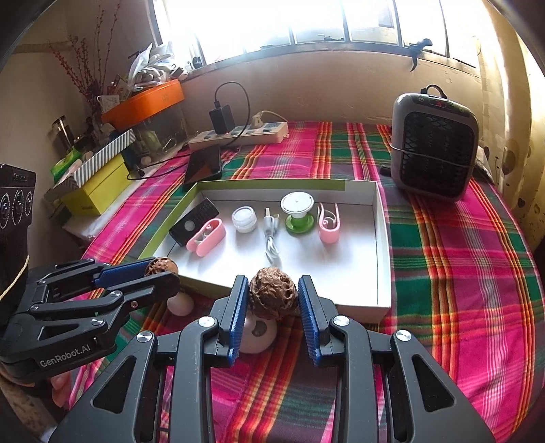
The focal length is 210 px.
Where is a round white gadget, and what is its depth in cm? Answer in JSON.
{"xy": [245, 220], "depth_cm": 23.1}
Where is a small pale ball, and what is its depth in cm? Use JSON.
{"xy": [258, 331], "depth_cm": 14.2}
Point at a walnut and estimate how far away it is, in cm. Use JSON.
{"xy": [273, 294], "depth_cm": 10.4}
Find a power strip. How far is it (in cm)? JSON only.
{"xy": [271, 133], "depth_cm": 40.3}
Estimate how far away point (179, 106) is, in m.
0.54
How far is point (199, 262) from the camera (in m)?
0.22
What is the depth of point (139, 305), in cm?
10.4
